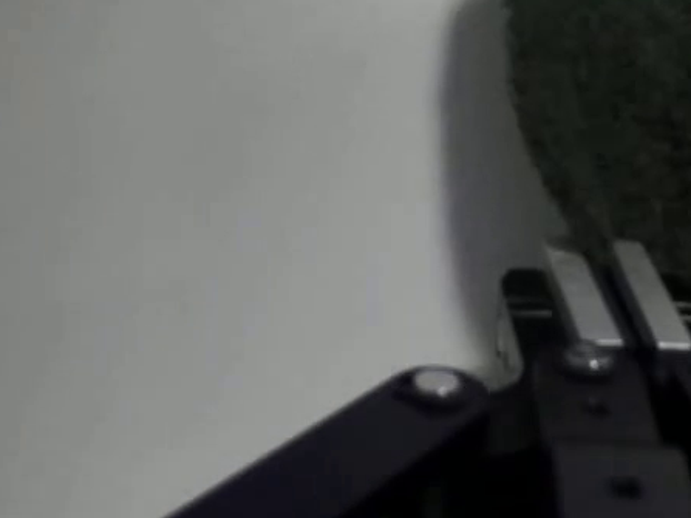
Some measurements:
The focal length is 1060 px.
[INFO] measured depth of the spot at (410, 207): 0.175 m.
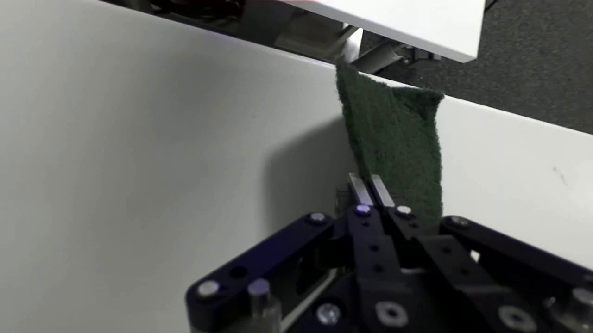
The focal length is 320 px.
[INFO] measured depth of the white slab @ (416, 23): 0.456 m.
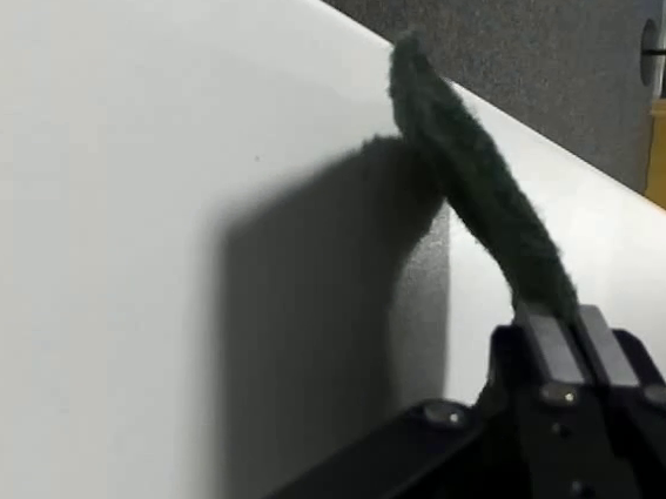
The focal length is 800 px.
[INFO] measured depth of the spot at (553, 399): 0.121 m.
